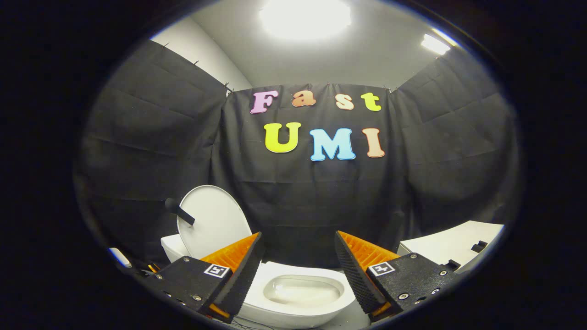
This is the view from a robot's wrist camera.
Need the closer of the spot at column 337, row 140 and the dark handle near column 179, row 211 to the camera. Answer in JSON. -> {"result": "dark handle near column 179, row 211"}
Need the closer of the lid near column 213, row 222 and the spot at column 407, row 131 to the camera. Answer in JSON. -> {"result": "lid near column 213, row 222"}
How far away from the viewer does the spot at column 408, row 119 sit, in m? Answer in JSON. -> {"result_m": 1.003}
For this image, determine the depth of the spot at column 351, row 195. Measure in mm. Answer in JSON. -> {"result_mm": 1092}
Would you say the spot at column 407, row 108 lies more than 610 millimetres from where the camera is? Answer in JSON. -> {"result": true}
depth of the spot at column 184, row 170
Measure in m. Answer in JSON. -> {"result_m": 0.925}
